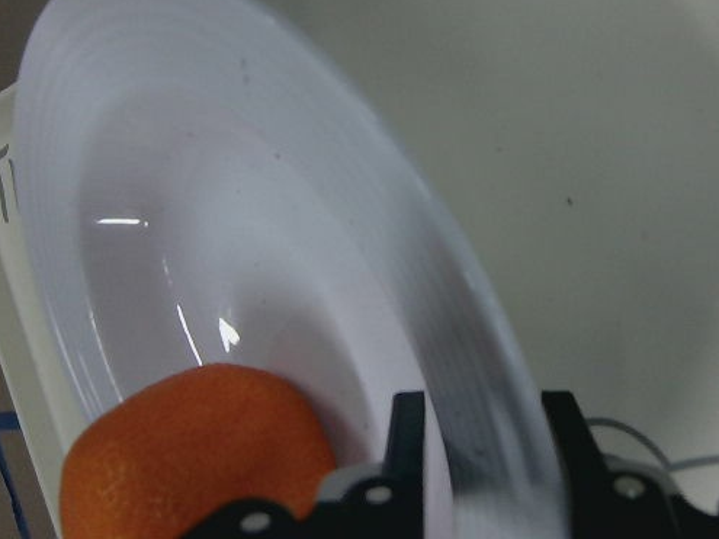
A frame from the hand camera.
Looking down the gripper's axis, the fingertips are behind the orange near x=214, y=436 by 2 centimeters.
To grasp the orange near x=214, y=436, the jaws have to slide left.
